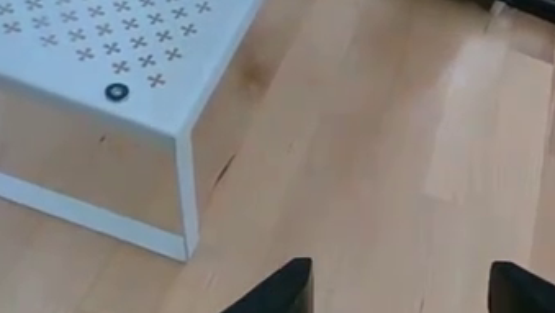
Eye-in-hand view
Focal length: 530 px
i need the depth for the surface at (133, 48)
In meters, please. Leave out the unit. 0.24
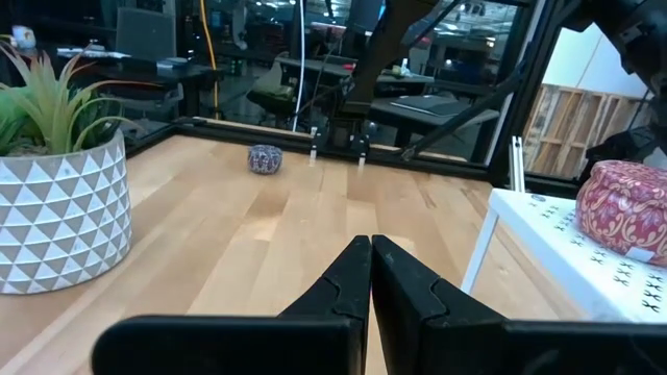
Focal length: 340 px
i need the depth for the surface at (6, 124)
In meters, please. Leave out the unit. 0.26
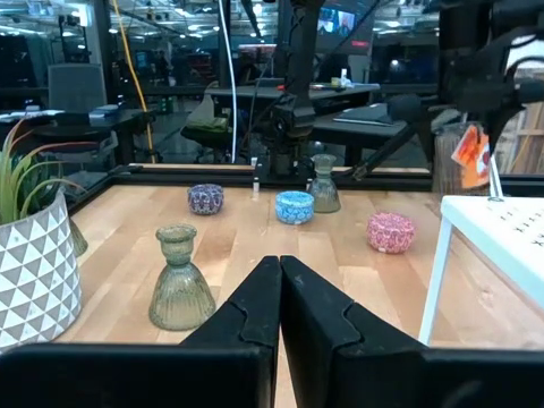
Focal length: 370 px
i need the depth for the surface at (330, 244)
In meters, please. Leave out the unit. 0.54
